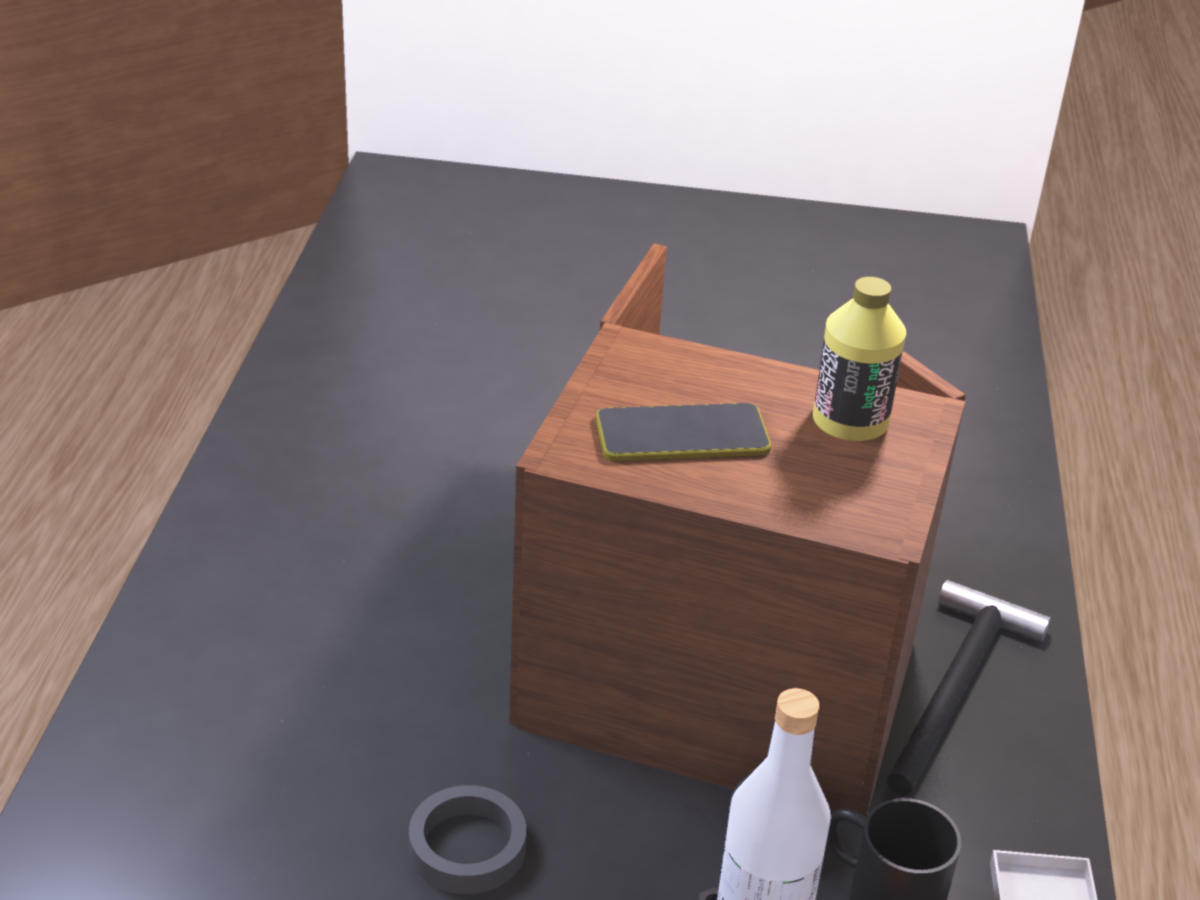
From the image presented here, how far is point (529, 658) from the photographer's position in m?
1.585

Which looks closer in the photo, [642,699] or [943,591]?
[642,699]

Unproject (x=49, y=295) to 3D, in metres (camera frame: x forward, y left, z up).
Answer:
(3.680, 1.158, 0.325)

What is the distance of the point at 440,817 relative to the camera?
5.066 ft

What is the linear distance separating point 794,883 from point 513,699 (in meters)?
0.388

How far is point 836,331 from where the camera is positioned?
4.841 ft

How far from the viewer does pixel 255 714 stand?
1641mm

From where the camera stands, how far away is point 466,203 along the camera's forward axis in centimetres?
244.8

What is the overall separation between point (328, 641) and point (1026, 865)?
2.271 feet

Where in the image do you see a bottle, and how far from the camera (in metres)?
(860,364), 1.472 metres

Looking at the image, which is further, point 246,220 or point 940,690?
point 246,220

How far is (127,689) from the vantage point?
165.9 centimetres

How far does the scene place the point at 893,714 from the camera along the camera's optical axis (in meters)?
1.653

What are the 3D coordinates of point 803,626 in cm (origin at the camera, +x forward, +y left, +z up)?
(146.0, -17.0, -14.7)

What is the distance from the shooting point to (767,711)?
1528 mm

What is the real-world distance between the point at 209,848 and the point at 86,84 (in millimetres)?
2344

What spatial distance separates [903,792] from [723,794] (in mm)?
165

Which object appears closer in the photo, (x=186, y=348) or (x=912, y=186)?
(x=912, y=186)

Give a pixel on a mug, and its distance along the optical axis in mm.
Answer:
[905,846], 1512 mm
